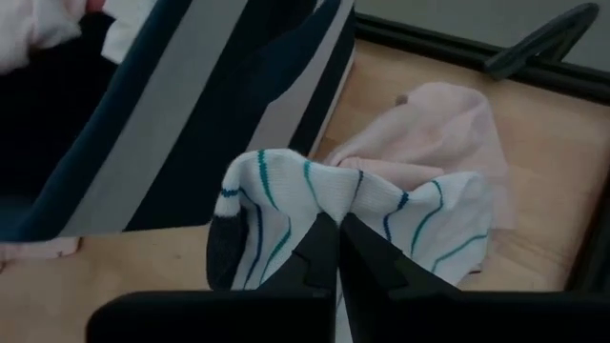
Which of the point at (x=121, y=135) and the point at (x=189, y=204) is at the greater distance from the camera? the point at (x=189, y=204)
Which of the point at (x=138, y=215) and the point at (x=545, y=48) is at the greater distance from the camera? the point at (x=545, y=48)
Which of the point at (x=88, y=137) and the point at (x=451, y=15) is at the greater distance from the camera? the point at (x=451, y=15)
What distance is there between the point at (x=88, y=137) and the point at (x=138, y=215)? 1.8 inches
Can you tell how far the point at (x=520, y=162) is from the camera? 11.5 inches
